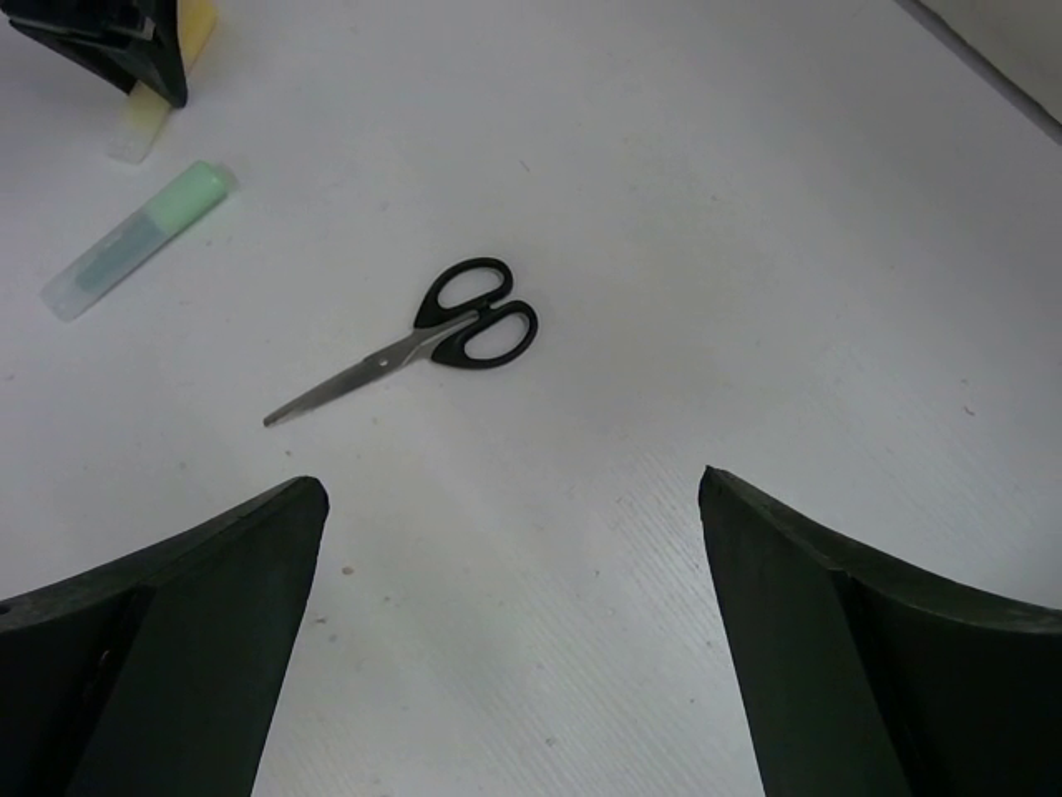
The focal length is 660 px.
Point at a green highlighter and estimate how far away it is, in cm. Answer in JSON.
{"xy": [201, 186], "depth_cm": 37.4}
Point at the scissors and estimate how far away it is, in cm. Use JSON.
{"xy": [443, 331], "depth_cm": 36.3}
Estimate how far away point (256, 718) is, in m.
0.113
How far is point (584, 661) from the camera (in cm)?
32.1
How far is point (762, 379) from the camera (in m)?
0.360
